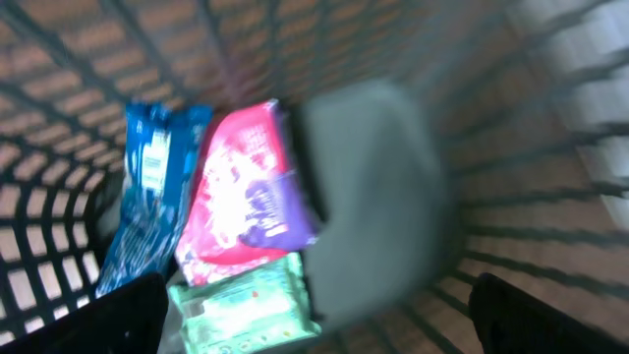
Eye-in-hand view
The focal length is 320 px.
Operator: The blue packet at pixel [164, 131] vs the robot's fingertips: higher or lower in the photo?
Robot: higher
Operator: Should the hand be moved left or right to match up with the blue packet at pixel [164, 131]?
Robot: left
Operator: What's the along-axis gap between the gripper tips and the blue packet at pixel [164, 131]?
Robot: 0.155 meters
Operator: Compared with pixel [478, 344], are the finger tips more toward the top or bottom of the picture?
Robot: top
